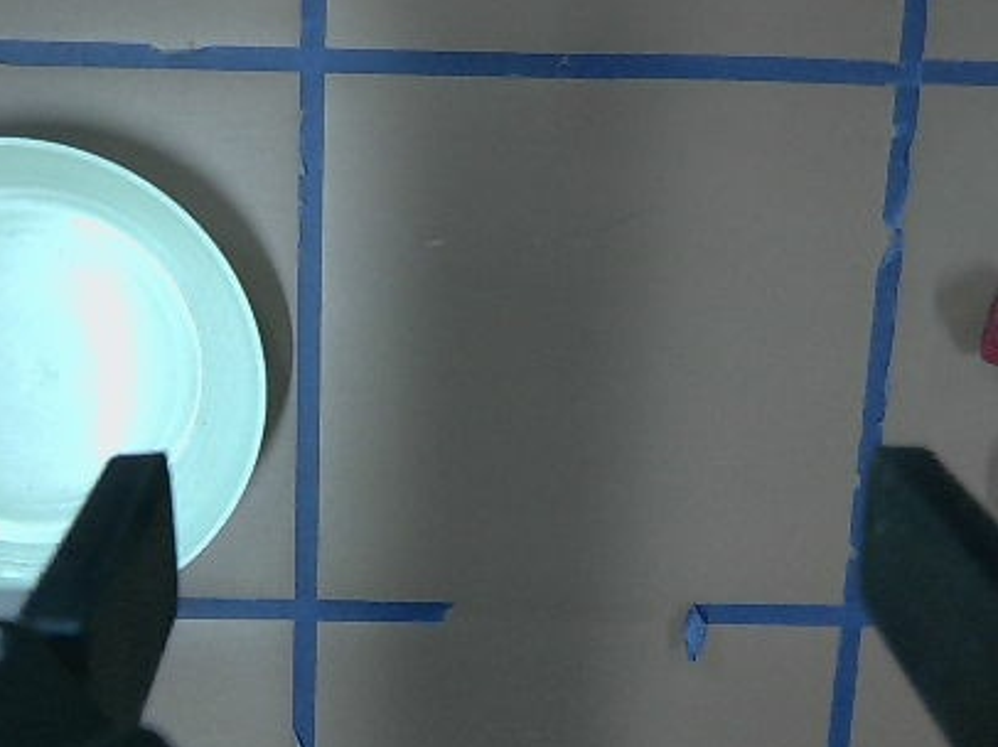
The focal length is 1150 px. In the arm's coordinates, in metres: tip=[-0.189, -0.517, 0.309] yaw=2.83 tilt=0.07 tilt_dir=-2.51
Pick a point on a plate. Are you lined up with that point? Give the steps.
Plate: pixel (13, 369)
Where the gripper would land: (449, 184)
Error right in the picture ≈ -0.178 m
Error up in the picture ≈ -0.072 m
Picture right, in the arm's axes = (cos(yaw), sin(yaw)) = (cos(2.83), sin(2.83)) = (-0.952, 0.307)
Picture up, in the arm's axes = (-sin(yaw), cos(yaw)) = (-0.307, -0.952)
Move = error right × picture right + error up × picture up = -0.178 × (-0.952, 0.307) + (-0.072) × (-0.307, -0.952) = (0.192, 0.014) m
Target = tip + move = (-0.189, -0.517) + (0.192, 0.014) = (0.003, -0.503) m
Length of the move = √(0.192² + 0.014²) = 0.193 m
Lined up (within 0.02 m)? 0.193 ≥ 0.02, so no
